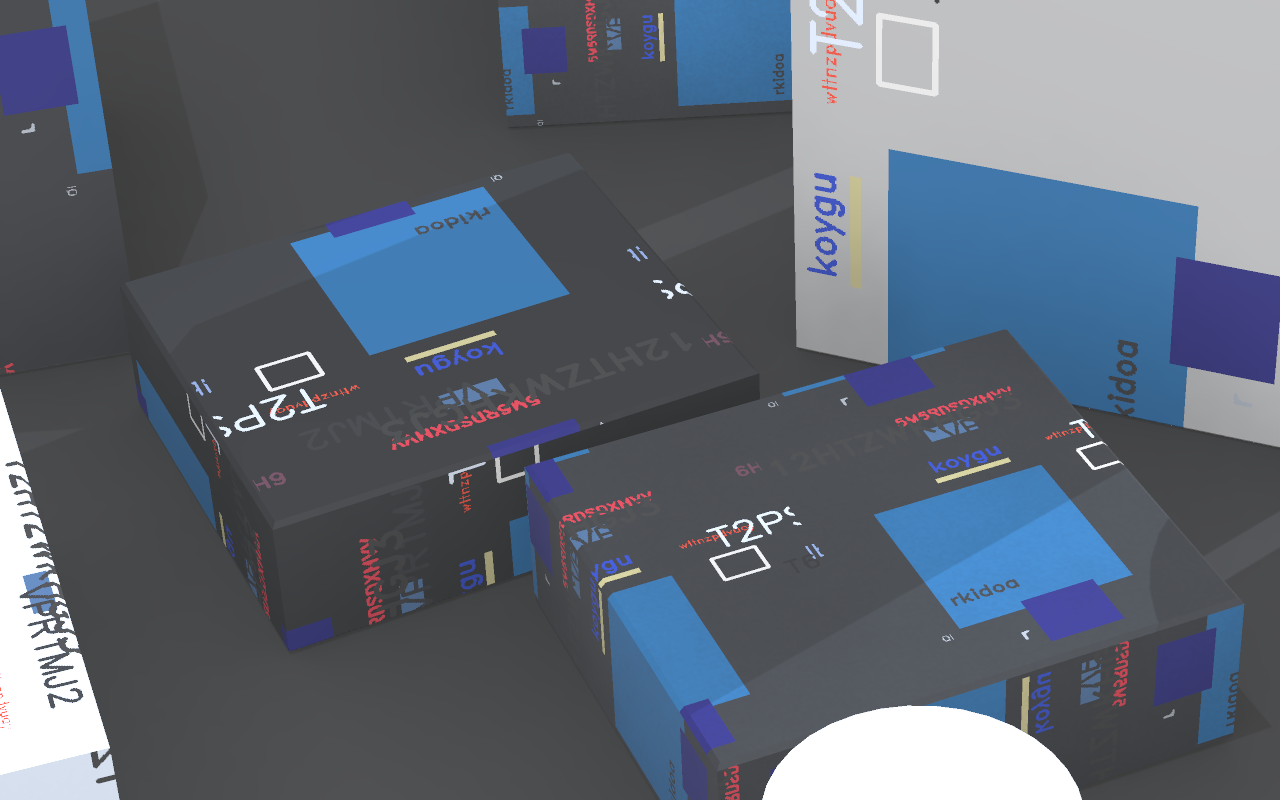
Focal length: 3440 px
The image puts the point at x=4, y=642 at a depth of 42.9 cm.
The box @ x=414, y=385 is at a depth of 55.1 cm.
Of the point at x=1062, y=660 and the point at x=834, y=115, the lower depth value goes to the point at x=1062, y=660.
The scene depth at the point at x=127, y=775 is 52.0 cm.
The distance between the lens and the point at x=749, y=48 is 64.9 cm.
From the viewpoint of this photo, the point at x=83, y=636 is 54.6 cm away.
